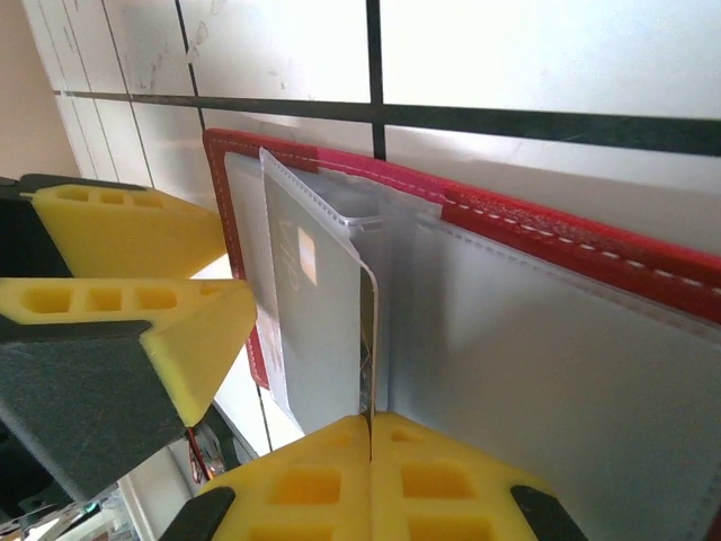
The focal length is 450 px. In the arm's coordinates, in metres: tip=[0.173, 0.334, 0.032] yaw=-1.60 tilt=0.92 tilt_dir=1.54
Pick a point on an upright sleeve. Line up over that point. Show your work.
Upright sleeve: at (321, 327)
Going straight down, the gripper lands at: (425, 405)
Gap right in the image ≈ -0.025 m
Gap up in the image ≈ 0.013 m
Image right, in the arm's axes = (cos(yaw), sin(yaw)) = (cos(-1.60), sin(-1.60)) = (-0.029, -1.000)
Image up, in the arm's axes = (-sin(yaw), cos(yaw)) = (1.000, -0.029)
Move = gap right × image right + gap up × image up = -0.025 × (-0.029, -1.000) + 0.013 × (1.000, -0.029) = (0.014, 0.025) m
Goal = tip + move = (0.173, 0.334) + (0.014, 0.025) = (0.187, 0.359) m
Distance to move = √(0.014² + 0.025²) = 0.029 m
Lined up before the move (within 0.02 m)? 0.029 ≥ 0.02, so no
